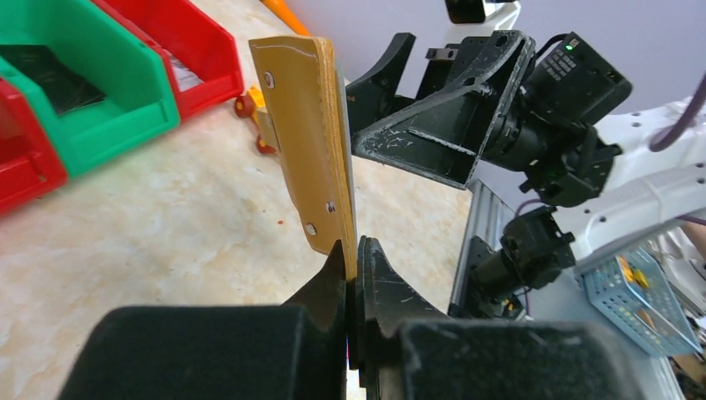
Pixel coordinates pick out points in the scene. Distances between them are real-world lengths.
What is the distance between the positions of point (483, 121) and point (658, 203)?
32.9 centimetres

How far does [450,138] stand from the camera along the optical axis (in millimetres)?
232

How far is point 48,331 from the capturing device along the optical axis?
233mm

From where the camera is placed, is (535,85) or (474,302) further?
(474,302)

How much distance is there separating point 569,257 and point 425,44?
1.574 ft

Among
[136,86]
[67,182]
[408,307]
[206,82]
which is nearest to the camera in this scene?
[408,307]

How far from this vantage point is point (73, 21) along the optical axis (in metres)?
0.33

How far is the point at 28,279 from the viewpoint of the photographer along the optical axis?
0.797 ft

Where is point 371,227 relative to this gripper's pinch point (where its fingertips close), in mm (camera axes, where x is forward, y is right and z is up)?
(343, 17, -19)

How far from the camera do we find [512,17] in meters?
0.26

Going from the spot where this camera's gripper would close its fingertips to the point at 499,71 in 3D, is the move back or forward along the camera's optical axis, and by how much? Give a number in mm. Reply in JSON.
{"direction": "forward", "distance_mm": 73}

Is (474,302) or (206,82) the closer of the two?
(206,82)

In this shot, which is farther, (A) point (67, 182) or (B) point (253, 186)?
(B) point (253, 186)

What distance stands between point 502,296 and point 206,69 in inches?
20.10

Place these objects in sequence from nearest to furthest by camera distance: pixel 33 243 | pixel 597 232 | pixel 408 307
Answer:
pixel 408 307
pixel 33 243
pixel 597 232

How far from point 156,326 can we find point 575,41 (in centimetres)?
32.2

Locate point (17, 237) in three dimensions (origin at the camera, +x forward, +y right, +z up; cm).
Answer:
(25.3, -24.3, -2.7)

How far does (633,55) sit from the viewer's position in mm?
597

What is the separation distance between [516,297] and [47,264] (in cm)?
57.3

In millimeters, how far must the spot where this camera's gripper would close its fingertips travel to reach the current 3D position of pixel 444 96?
116

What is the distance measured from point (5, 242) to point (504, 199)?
0.81 meters

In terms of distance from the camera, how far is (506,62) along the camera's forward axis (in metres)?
0.22

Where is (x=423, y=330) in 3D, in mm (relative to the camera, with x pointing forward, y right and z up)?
(33, 6, -12)

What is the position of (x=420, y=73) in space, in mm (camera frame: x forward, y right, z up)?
(738, 127, 259)

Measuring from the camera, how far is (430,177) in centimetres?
22.7

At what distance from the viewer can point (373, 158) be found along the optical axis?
21.4cm

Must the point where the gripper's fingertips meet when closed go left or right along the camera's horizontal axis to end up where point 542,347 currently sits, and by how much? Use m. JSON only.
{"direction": "right", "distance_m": 0.016}
